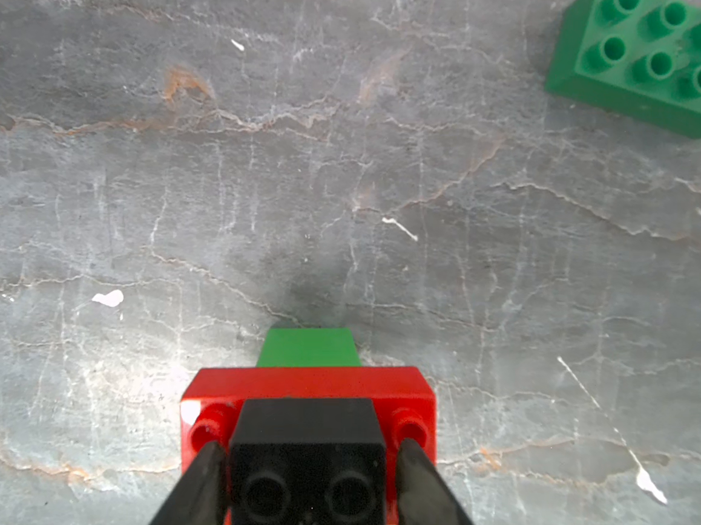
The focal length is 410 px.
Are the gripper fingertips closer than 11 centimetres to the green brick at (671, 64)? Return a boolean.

false

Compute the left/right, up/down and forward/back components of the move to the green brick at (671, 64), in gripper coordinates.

right by 11.7 centimetres, up by 7.3 centimetres, forward by 8.0 centimetres

